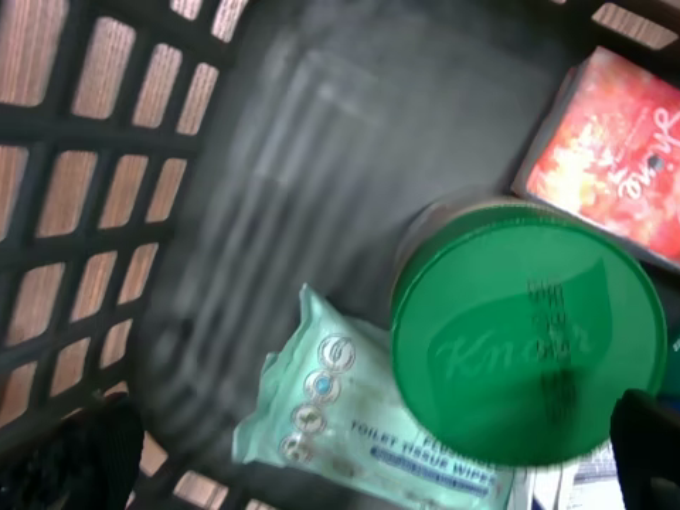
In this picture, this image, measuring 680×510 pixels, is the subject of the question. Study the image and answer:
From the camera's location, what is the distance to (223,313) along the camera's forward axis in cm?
20.4

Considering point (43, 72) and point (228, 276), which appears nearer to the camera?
point (43, 72)

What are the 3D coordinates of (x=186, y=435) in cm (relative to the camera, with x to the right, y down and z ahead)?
(-7.0, 8.2, 21.5)

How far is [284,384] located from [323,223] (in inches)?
2.60

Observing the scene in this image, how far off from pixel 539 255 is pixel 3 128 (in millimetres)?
122

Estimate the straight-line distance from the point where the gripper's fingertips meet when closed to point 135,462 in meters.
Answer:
0.049

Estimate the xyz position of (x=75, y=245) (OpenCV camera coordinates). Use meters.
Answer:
(-0.080, -0.003, 0.146)

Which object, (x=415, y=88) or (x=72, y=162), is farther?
(x=415, y=88)

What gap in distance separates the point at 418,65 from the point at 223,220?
0.100 m

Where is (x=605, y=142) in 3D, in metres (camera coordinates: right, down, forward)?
(0.088, -0.037, 0.145)

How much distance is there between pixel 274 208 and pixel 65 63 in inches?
3.61

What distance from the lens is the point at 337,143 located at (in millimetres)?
185

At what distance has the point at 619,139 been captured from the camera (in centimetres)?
14.4

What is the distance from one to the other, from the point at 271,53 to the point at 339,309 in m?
0.105

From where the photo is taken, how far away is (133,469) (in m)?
0.095

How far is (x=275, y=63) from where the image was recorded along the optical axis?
180mm

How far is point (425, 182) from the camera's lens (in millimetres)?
182

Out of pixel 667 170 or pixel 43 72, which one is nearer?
pixel 43 72

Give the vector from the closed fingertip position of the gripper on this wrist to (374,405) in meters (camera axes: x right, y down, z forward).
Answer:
(0.006, 0.023, 0.079)

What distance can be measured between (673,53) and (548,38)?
41 millimetres

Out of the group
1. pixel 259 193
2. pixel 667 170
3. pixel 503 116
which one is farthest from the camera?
pixel 259 193

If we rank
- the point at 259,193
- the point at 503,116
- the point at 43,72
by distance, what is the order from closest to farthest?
the point at 43,72
the point at 503,116
the point at 259,193

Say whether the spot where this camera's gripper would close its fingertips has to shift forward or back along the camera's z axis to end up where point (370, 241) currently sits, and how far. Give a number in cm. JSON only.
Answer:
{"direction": "forward", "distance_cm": 9.5}

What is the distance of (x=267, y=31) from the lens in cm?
17.6

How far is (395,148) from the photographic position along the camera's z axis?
18.1 cm

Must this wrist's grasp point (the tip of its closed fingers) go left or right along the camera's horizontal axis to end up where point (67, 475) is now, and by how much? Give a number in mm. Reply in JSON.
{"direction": "left", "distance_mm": 50}

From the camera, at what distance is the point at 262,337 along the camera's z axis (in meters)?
0.204
